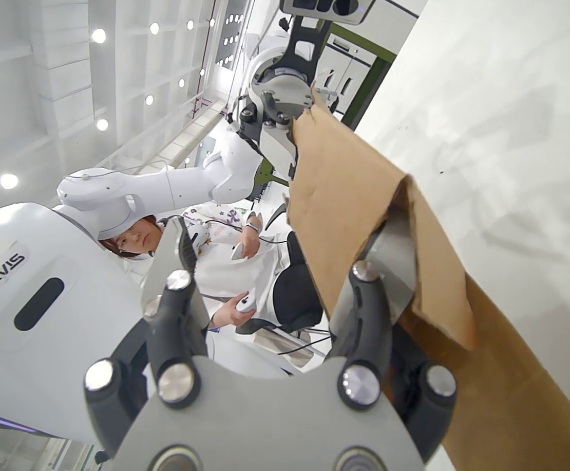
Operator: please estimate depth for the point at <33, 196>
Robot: Around 370.0 cm.
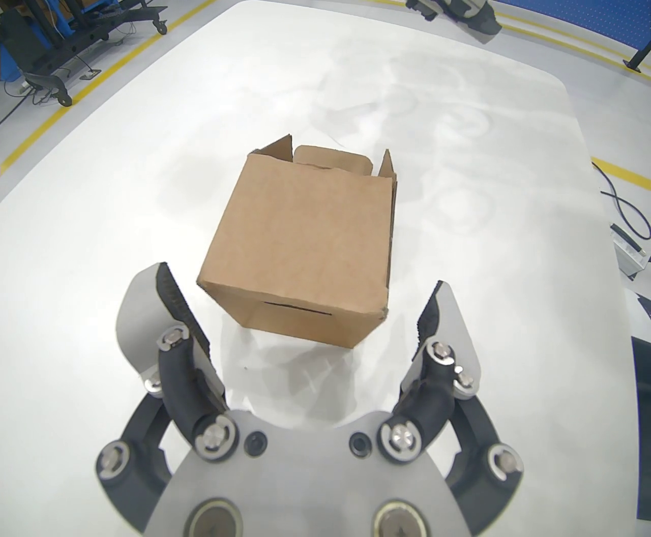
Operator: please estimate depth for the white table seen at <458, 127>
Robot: Around 28.0 cm.
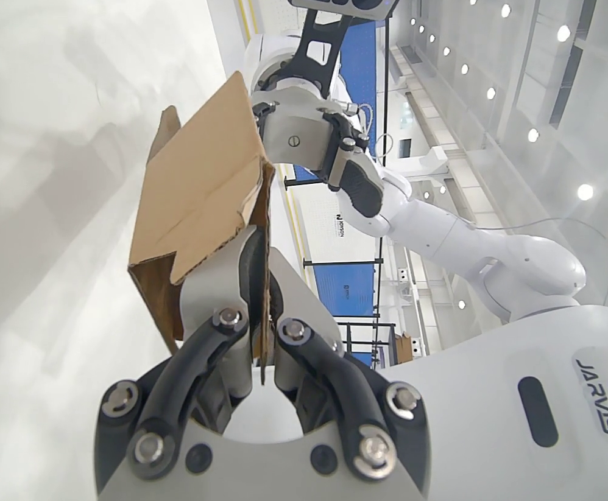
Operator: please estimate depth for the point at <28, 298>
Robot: Around 17.0 cm.
